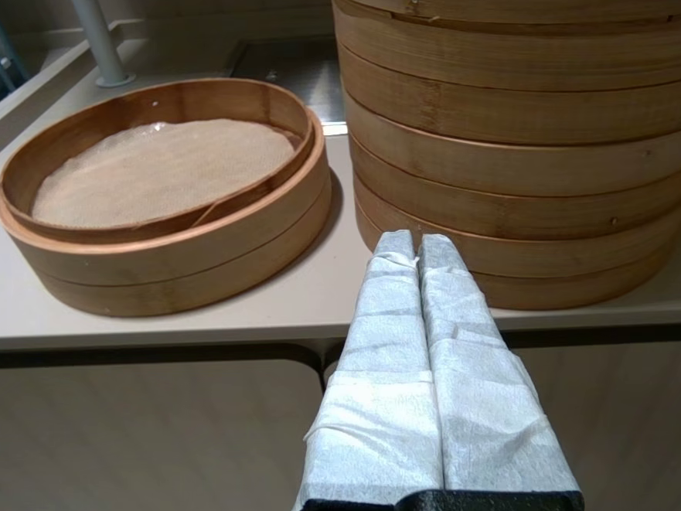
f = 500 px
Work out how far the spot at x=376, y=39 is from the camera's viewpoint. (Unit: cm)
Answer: 28.7cm
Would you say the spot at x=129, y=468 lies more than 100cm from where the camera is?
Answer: no
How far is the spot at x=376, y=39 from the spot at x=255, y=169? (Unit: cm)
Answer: 20.8cm
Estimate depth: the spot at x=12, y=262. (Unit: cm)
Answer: 46.1cm
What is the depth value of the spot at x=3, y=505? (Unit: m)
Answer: 0.592m
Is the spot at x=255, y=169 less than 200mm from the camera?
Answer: no
